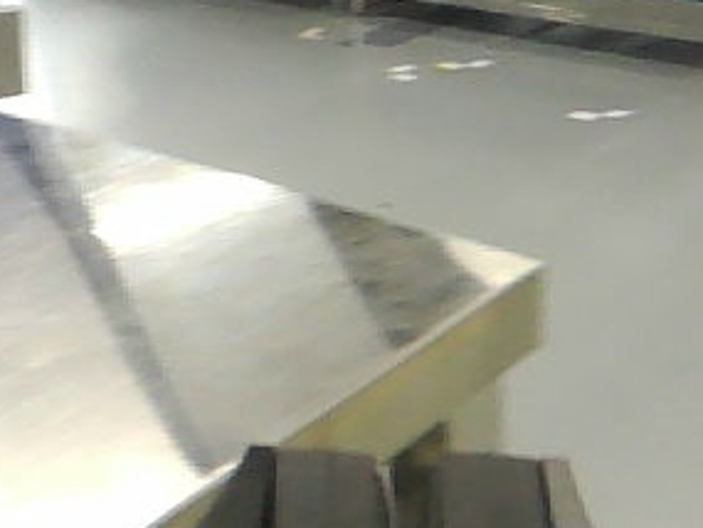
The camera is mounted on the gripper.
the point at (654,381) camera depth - 6 ft
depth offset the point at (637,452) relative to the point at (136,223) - 3 ft
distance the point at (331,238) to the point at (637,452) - 4 ft
